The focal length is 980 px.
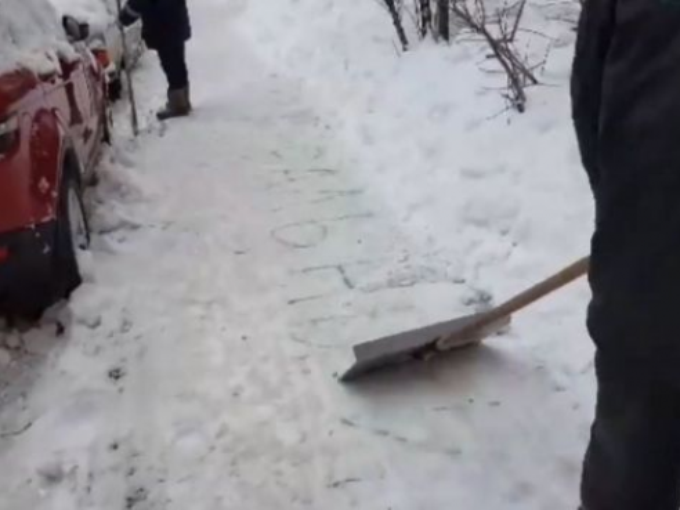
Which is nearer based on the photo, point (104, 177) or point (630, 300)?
point (630, 300)

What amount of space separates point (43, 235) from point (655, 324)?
2881 millimetres

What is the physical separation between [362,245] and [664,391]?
356 centimetres

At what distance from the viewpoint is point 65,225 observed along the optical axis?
464cm

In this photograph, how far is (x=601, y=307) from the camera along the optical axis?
2.04 metres

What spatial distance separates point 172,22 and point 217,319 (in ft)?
16.5

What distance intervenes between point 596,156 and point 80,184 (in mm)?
3810

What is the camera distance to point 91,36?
8360 millimetres

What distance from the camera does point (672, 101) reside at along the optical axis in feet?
5.77

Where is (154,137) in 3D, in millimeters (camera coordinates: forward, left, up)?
(8159, 1557, 984)

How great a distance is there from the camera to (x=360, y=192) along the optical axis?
21.0 ft

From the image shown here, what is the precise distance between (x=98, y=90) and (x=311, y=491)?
4320mm

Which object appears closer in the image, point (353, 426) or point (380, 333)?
point (353, 426)

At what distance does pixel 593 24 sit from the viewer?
1937 millimetres

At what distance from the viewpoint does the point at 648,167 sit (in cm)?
185

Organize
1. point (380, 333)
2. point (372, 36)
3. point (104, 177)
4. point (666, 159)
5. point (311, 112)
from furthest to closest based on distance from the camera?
1. point (372, 36)
2. point (311, 112)
3. point (104, 177)
4. point (380, 333)
5. point (666, 159)

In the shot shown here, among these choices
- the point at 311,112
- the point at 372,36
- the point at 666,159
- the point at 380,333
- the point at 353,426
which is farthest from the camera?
the point at 372,36

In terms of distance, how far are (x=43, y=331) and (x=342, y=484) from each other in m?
1.80

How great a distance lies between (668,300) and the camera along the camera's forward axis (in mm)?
1881

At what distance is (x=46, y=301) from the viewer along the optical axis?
439 centimetres

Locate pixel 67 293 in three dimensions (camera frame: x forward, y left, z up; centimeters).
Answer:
(477, 134, -19)

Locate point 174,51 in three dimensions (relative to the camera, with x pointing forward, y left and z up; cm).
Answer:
(903, 153, 188)

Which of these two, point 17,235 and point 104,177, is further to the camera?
point 104,177
